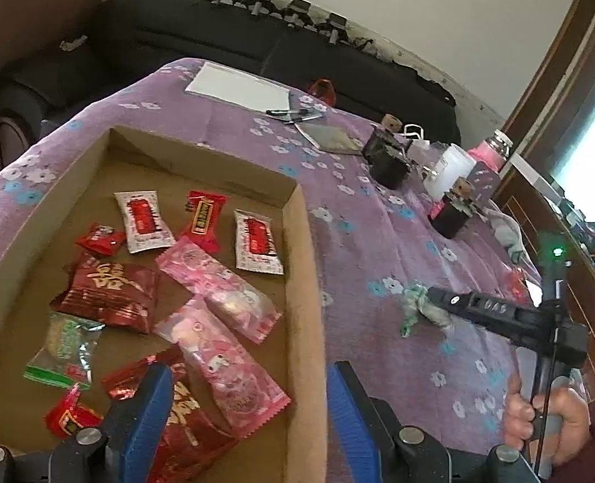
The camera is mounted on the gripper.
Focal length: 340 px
> Using depth, how far is the spot at column 3, row 114 from the cardboard tray at column 305, row 271, in metres? Tell me briefly.
1.344 meters
> Using depth, how far is the spot at column 488, row 70 from the spot at column 504, row 81, in metres? Tell me briefly.
0.131 meters
> Using depth, how far is the spot at column 287, row 306 from the spot at column 415, row 129, in metres? Tell me briefly.
1.576 meters
